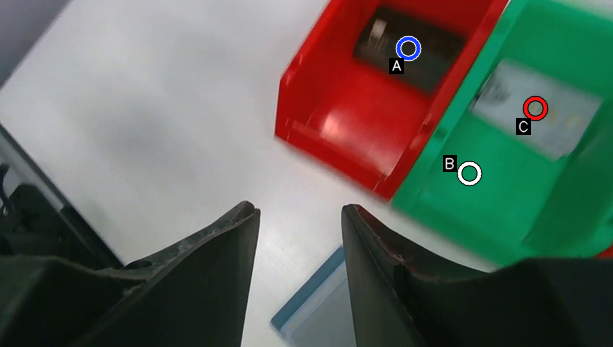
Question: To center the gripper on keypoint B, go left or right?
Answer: right

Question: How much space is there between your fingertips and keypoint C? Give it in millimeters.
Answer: 243 millimetres

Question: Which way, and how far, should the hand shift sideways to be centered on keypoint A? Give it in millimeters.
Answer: right 98 millimetres

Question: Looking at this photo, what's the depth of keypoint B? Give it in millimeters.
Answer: 275 millimetres

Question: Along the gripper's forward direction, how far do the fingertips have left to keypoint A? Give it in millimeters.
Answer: 189 millimetres

